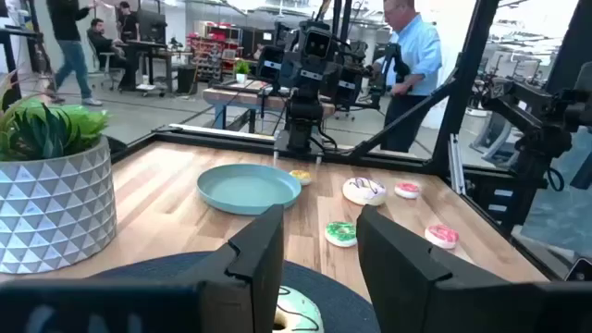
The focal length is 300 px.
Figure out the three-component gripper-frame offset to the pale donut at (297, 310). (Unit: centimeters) left by 1.1 centimetres, down by 15.6 centimetres, forward by 11.4 centimetres
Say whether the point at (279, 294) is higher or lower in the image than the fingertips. lower
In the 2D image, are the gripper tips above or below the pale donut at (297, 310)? above
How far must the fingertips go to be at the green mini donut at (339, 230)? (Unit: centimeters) approximately 34.8 centimetres
